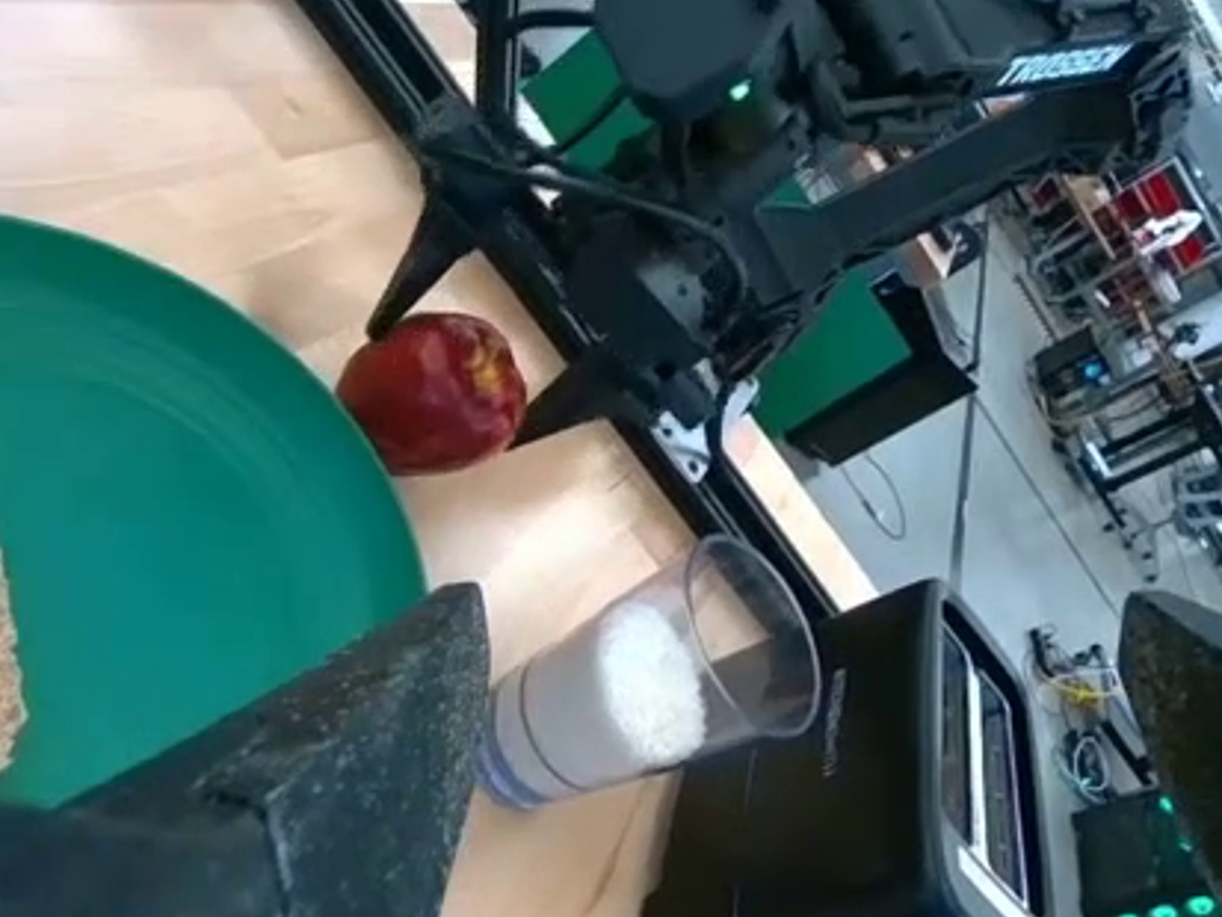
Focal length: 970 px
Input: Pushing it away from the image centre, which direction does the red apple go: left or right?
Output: left
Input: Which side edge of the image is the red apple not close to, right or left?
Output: right
